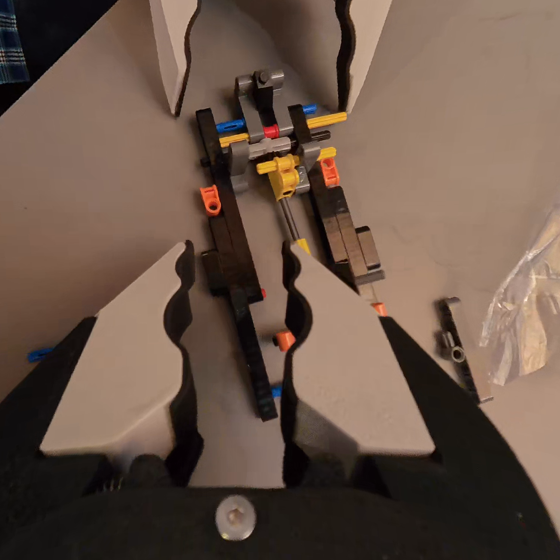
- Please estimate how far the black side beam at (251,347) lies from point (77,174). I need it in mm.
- ~124mm
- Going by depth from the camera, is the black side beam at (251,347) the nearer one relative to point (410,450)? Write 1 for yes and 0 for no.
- 0
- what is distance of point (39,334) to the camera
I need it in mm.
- I'd estimate 152mm.
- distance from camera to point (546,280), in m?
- It's about 0.215m away.
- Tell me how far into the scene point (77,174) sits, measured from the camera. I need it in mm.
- The camera is 165mm from point (77,174).
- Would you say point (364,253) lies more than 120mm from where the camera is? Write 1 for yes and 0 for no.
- 1
